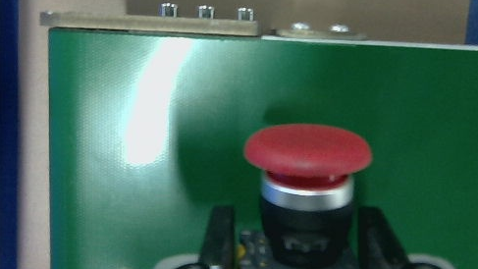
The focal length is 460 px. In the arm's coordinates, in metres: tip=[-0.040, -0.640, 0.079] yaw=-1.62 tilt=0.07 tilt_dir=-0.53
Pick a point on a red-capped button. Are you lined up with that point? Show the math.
Red-capped button: at (288, 149)
Where the gripper would land: (302, 231)
Error right in the picture: about -0.006 m
Error up in the picture: about 0.034 m
Picture right, in the arm's axes = (cos(yaw), sin(yaw)) = (cos(-1.62), sin(-1.62)) = (-0.049, -0.999)
Picture up, in the arm's axes = (-sin(yaw), cos(yaw)) = (0.999, -0.049)
Move = error right * picture right + error up * picture up = -0.006 * (-0.049, -0.999) + 0.034 * (0.999, -0.049) = (0.034, 0.004) m
Target = tip + move = (-0.040, -0.640) + (0.034, 0.004) = (-0.006, -0.636) m
Length of the move = sqrt(0.034^2 + 0.004^2) = 0.034 m
Lined up (within 0.02 m)? 0.034 >= 0.02, so no
